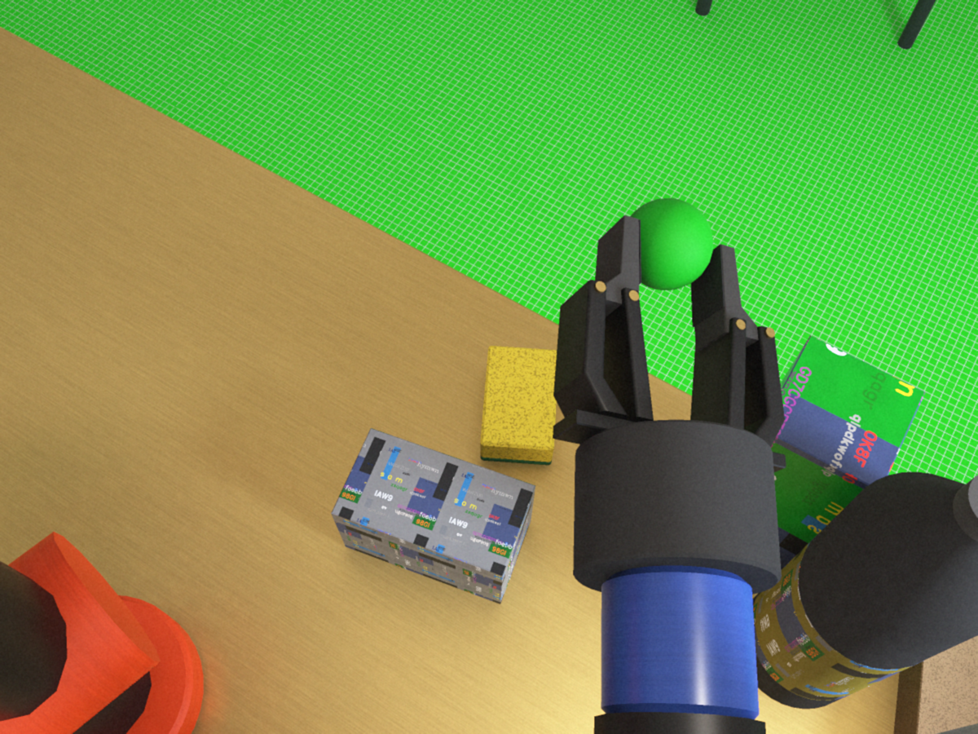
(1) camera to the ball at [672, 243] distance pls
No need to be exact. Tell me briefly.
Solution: 0.40 m from the camera.
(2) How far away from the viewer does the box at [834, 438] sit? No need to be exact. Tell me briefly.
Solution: Looks like 0.56 m.
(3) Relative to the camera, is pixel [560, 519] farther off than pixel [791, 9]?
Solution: no
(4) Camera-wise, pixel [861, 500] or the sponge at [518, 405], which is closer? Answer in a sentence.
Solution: Pixel [861, 500] is nearer.
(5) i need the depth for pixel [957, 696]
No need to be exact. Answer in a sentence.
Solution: The camera is 0.64 m from pixel [957, 696].
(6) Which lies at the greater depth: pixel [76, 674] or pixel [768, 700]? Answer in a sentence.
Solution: Pixel [768, 700] is more distant.
